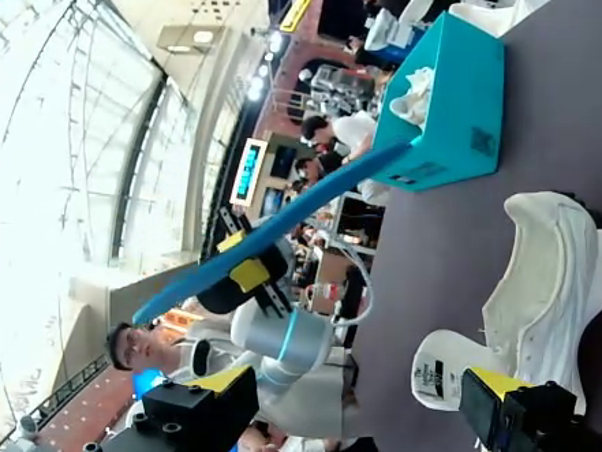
Depth reading at the teal shoebox @ x=449, y=108? (in inches)
=> 14.6
Between the white shoe @ x=552, y=273 and the teal shoebox @ x=449, y=108, what's the distance? (in inches)
=> 11.8
Camera-to-pixel x=236, y=96 range? (in inches)
=> 276.0
Checking: how far is the white shoe @ x=552, y=273 from my camera right now? (in inches)
=> 6.6
depth from camera for pixel x=176, y=78
(in inches)
=> 239.2
Pixel x=587, y=306 — depth? (in inches)
=> 5.6
Let me check the distance from pixel x=501, y=108 to pixel x=403, y=193. (in inches)
=> 18.0
I'd like the distance from the camera to pixel x=113, y=271. (in inches)
=> 204.6
